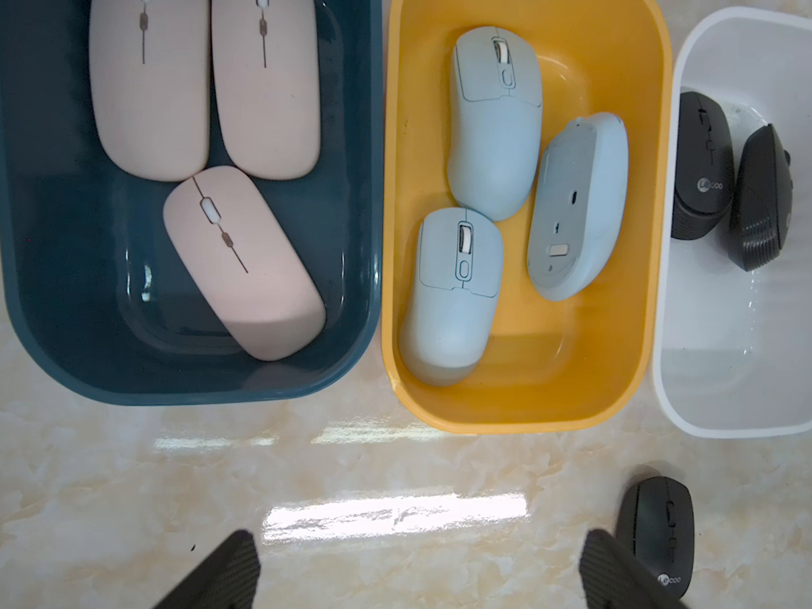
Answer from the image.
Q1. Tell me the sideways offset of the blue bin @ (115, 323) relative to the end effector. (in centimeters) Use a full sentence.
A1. To line the gripper up with the blue bin @ (115, 323), it needs to move 17.7 centimeters to the left.

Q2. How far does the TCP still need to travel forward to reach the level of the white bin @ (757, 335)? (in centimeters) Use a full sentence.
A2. The fingertips would come level with the white bin @ (757, 335) after a forward move of 22.2 centimeters.

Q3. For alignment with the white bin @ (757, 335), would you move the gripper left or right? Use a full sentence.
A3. Relative to the gripper, the white bin @ (757, 335) is on the right.

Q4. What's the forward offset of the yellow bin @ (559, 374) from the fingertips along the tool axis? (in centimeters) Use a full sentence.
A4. Only counting the approach direction, the yellow bin @ (559, 374) is forward of the fingertip plane by 17.9 centimeters.

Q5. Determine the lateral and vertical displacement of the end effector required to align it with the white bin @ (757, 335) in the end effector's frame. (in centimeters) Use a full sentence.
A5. The sideways and vertical offset from the gripper's axis to the white bin @ (757, 335) is 27.7 centimeters to the right and 5.5 centimeters down.

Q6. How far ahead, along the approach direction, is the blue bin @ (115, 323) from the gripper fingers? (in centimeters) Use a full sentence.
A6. The forward distance from the fingertips along the tool axis to the blue bin @ (115, 323) is 13.9 centimeters.

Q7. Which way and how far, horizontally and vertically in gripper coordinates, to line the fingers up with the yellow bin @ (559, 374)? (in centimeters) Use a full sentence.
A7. The alignment correction needed for the yellow bin @ (559, 374) in the gripper frame is 10.0 centimeters to the right and 6.3 centimeters down.

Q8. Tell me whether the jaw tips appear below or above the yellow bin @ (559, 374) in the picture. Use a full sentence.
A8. The jaw tips appear below the yellow bin @ (559, 374) in the picture.

